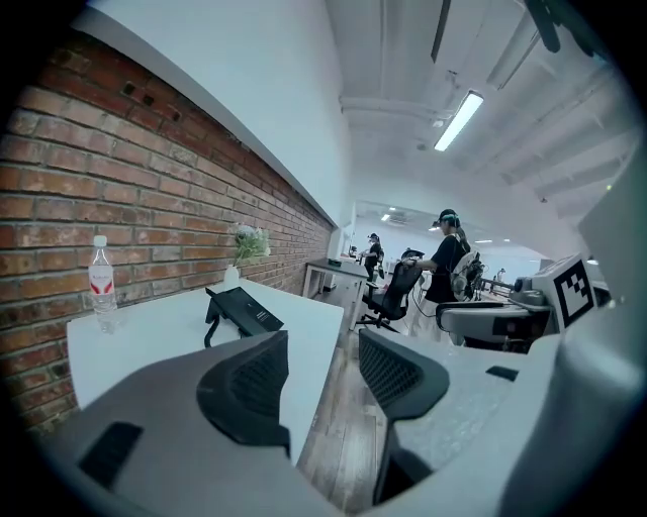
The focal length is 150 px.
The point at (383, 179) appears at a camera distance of 284.1 centimeters.
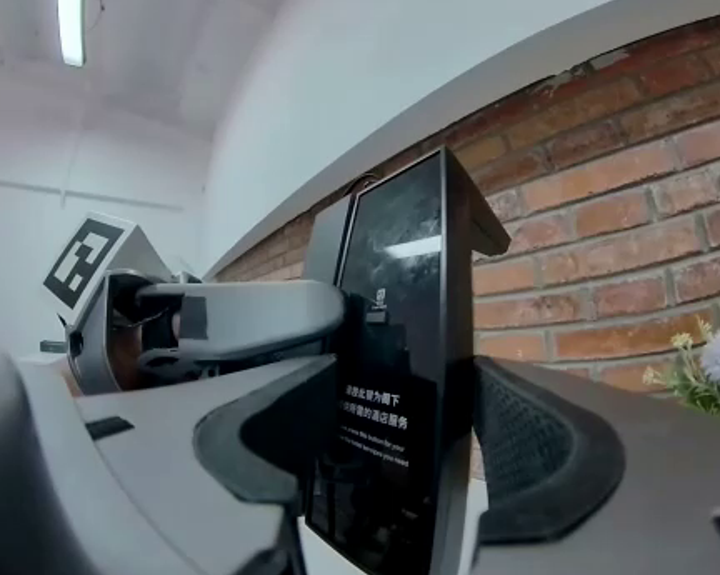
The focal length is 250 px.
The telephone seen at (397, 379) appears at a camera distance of 11.1 centimeters.
